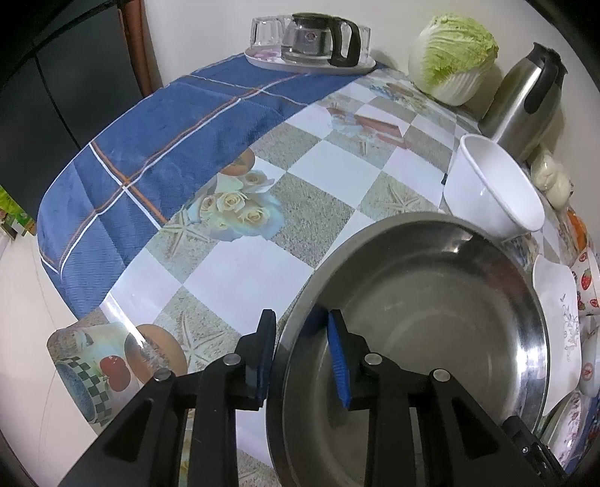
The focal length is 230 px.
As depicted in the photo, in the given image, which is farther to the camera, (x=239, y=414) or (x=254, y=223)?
(x=254, y=223)

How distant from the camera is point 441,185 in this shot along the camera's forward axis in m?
0.199

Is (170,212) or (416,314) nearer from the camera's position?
(416,314)

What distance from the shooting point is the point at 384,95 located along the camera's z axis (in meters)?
0.277

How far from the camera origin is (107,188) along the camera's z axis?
0.565ft

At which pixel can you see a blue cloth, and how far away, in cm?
(158, 150), 19.6 cm

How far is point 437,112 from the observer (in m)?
0.283

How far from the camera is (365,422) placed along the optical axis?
10.8cm

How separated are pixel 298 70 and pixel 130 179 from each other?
310mm

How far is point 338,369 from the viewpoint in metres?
0.081

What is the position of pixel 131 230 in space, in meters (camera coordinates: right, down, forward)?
(-0.141, -0.022, 0.154)

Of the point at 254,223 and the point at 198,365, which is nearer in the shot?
the point at 198,365

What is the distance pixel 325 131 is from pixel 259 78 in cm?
18.3

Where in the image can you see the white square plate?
[555,296]

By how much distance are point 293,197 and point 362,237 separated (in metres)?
0.073

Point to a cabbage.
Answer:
(454, 60)

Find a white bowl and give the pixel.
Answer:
[495, 187]

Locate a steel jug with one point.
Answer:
(525,101)

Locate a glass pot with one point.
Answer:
(319, 41)

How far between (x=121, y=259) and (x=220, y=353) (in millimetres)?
110

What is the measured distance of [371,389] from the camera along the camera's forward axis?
0.212ft

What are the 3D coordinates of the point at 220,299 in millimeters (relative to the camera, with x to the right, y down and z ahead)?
(-50, 27, 139)

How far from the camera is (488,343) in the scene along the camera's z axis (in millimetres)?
130
